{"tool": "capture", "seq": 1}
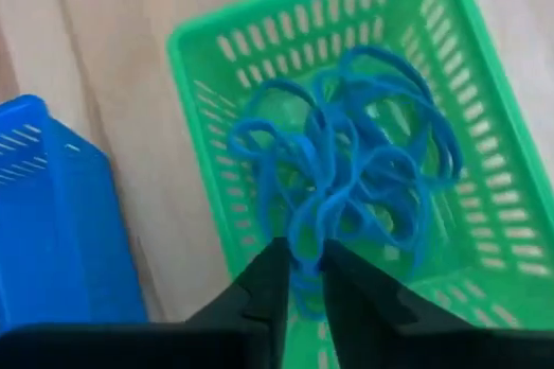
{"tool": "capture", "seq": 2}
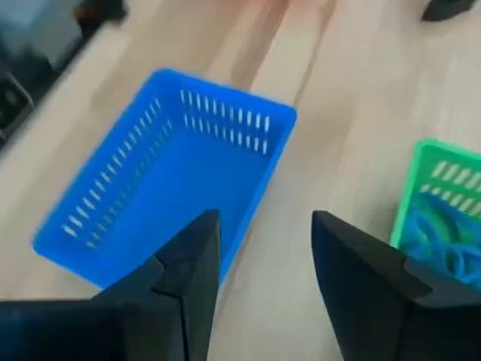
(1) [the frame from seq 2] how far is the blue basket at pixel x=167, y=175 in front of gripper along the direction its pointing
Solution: Roughly 167 mm ahead of the tips.
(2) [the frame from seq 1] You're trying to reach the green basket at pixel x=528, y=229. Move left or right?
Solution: Right, no doubt.
